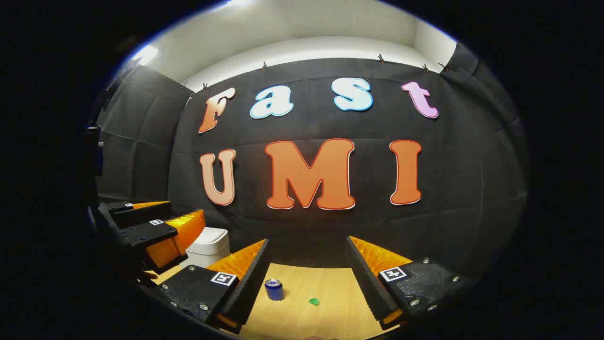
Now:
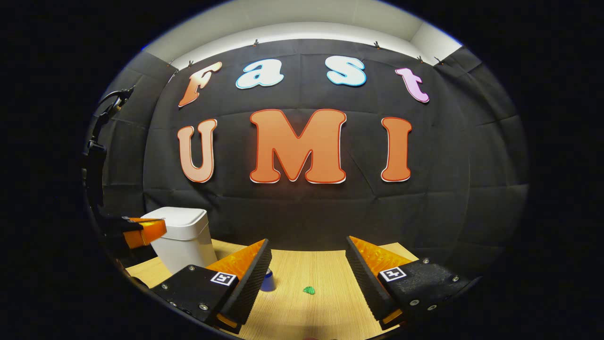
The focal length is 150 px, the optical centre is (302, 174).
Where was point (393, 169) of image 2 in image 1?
[403, 192]
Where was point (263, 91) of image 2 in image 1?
[275, 121]
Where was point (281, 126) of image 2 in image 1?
[294, 157]
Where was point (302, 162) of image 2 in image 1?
[314, 190]
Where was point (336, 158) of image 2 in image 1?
[345, 186]
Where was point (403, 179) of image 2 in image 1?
[413, 201]
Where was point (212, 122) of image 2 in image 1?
[231, 152]
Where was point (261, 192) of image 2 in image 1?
[277, 216]
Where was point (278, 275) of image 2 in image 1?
[288, 287]
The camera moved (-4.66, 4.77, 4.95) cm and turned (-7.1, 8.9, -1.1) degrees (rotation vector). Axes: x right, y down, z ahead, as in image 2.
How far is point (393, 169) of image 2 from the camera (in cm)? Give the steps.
In image 1: (403, 192)
Lens distortion: too large to triangulate
Estimated depth ≈ 55.4 cm
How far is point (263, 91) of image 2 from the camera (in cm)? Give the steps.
In image 1: (275, 121)
Lens distortion: too large to triangulate
Estimated depth ≈ 54.5 cm
